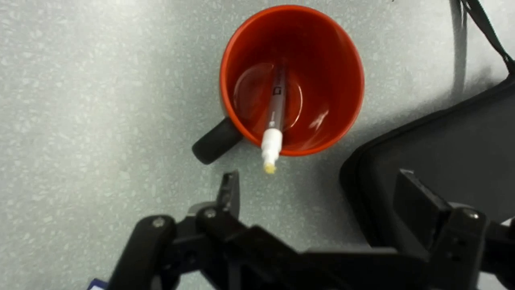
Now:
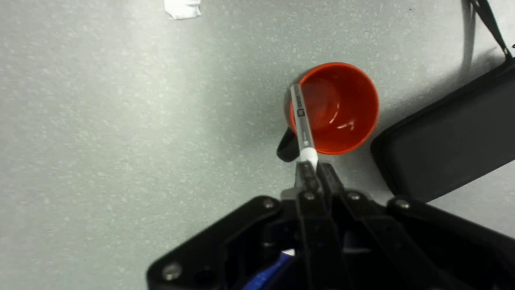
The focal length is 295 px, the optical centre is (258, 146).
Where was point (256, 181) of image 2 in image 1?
[165, 210]
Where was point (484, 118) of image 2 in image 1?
[497, 137]
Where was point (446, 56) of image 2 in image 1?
[436, 67]
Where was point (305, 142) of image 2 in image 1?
moved
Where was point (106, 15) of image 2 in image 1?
out of view
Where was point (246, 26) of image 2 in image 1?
out of view
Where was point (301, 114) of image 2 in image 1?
moved
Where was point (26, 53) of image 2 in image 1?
out of view
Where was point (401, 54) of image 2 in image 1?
[382, 54]
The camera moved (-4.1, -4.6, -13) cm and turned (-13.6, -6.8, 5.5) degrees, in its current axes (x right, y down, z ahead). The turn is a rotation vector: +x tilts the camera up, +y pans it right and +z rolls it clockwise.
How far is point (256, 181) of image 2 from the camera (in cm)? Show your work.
In image 1: (165, 210)
Lens distortion: small
With the camera's turn undone = (165, 210) rotated by (13.6, 6.8, -5.5) degrees = (207, 145)
Disparity in x = 207 - 256 = -49 px
Pixels from centre = 207 - 258 = -51 px
Depth = (focal length * move right - pixels from centre * move ahead) / disparity = (295 * (-4.1) - (-51) * (-13)) / (-49) = (-1209.5 - 663) / (-49) = -1872.5 / (-49) = 38.2 cm
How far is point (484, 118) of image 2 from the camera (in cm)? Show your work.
In image 1: (497, 137)
Lens distortion: small
With the camera's turn undone = (497, 137) rotated by (13.6, 6.8, -5.5) degrees = (570, 30)
Disparity in y = 30 - 118 = -88 px
Pixels from centre = 30 - 146 = -116 px
Depth = (focal length * move down - pixels from centre * move ahead) / disparity = (295 * (-4.6) - (-116) * (-13)) / (-88) = (-1357 - 1508) / (-88) = -2865 / (-88) = 32.6 cm
